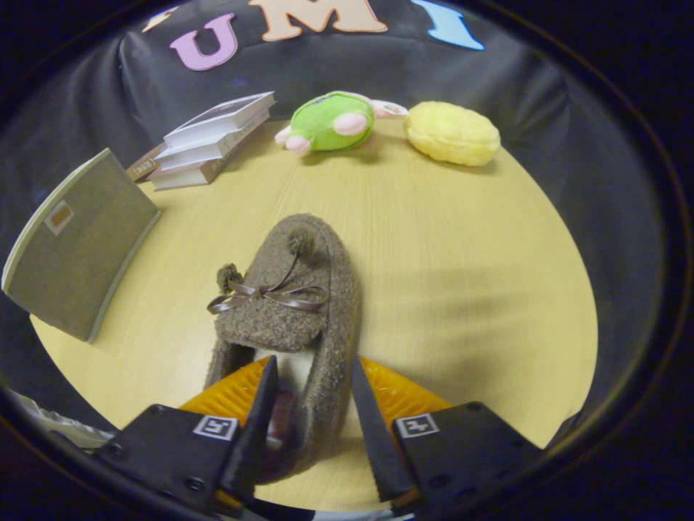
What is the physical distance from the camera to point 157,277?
0.247 metres

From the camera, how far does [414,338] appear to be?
0.663 feet

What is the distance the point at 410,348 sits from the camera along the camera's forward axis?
0.644 ft

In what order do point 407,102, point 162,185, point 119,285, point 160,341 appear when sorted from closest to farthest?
point 160,341, point 119,285, point 162,185, point 407,102

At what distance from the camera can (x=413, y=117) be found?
0.327 metres

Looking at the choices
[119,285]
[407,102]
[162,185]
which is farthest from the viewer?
[407,102]

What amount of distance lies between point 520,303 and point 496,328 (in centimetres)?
5.3

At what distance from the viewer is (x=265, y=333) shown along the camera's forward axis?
13.5 cm

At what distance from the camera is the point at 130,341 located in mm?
188

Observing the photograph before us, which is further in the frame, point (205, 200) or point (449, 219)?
point (205, 200)

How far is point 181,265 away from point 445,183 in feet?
1.320

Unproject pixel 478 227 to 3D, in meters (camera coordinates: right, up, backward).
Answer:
(0.175, 0.051, -0.279)

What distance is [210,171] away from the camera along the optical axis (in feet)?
1.147

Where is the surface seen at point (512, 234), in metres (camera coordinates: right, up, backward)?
(0.233, 0.043, -0.272)

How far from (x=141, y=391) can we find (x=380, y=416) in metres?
0.278

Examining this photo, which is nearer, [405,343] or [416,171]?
[405,343]

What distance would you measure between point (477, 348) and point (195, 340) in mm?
288

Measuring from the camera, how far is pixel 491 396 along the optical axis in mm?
159

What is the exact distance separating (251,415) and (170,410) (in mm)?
36

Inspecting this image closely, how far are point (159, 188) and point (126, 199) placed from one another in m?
0.144

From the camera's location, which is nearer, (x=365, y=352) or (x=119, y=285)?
(x=365, y=352)

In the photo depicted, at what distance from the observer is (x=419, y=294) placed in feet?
0.751

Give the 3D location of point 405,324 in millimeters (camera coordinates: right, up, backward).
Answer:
(56, -68, -211)
